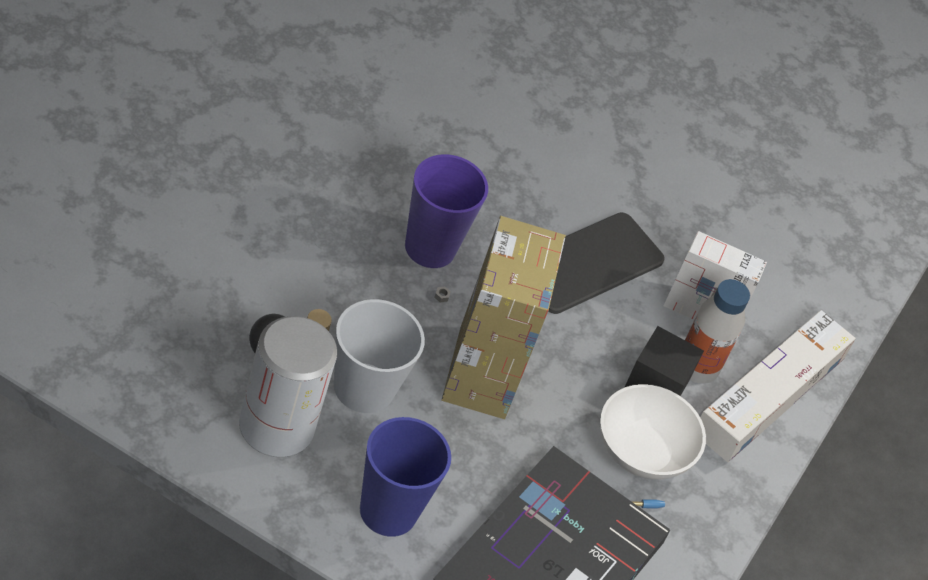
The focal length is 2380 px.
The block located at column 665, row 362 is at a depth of 7.0 ft.
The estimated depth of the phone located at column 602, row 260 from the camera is 7.4 ft.
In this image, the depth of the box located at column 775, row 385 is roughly 7.1 ft.
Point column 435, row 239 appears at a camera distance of 7.1 ft.
